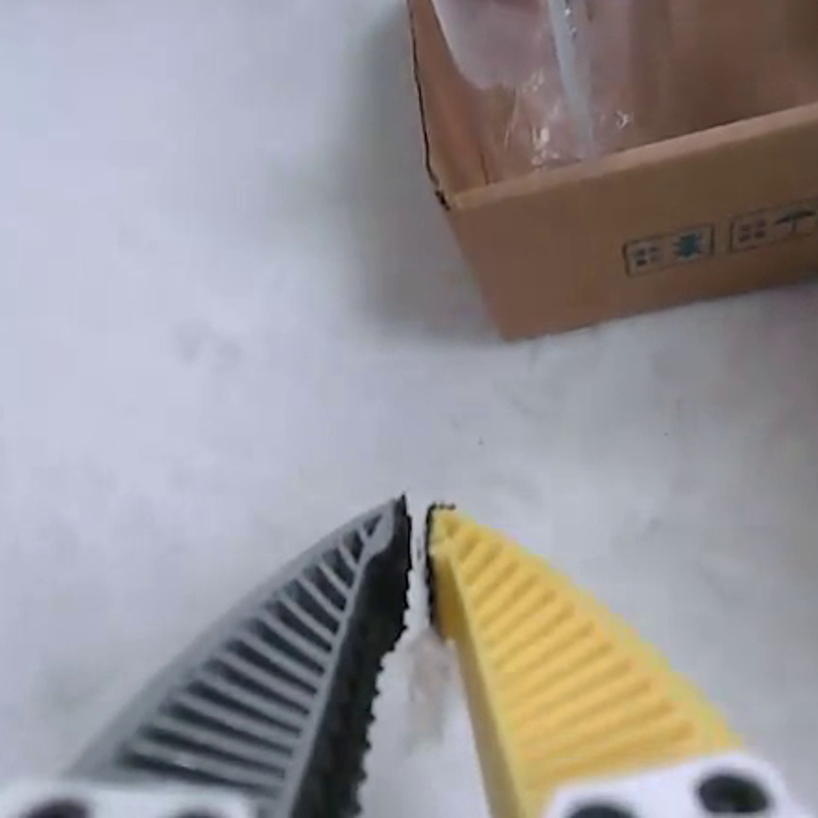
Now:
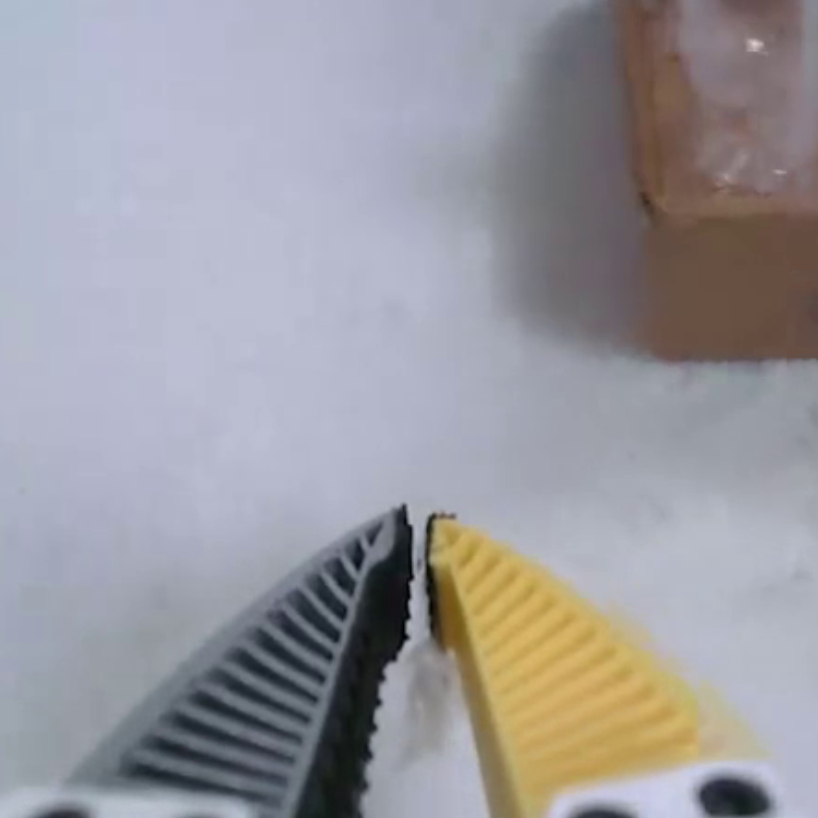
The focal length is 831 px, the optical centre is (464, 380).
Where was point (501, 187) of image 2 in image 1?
[341, 200]
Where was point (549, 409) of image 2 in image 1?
[412, 407]
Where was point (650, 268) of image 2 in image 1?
[464, 257]
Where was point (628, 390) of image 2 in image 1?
[483, 375]
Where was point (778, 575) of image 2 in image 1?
[639, 524]
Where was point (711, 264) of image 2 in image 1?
[518, 243]
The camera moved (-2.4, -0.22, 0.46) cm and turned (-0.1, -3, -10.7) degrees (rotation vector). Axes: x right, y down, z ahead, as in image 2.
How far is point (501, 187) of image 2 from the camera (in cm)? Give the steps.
Same point in image 1: (341, 200)
Lens distortion: small
With the camera's turn undone = (341, 200) rotated by (0.1, 3, 10.7) degrees = (420, 184)
Parallax in x = 420 − 501 = -81 px
Pixels from centre = 420 − 464 = -44 px
Depth = (focal length × move right − pixels from centre × move ahead) / parallax = (831 × (-2.4) − (-44) × 0.46) / (-81) = (-1994.4 − (-20.24)) / (-81) = -1974.16 / (-81) = 24.4 cm
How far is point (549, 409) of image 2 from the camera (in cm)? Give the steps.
Same point in image 1: (412, 407)
Lens distortion: small
With the camera's turn undone = (412, 407) rotated by (0.1, 3, 10.7) degrees = (451, 399)
Parallax in x = 451 − 549 = -98 px
Pixels from centre = 451 − 464 = -13 px
Depth = (focal length × move right − pixels from centre × move ahead) / parallax = (831 × (-2.4) − (-13) × 0.46) / (-98) = (-1994.4 − (-5.98)) / (-98) = -1988.42 / (-98) = 20.3 cm
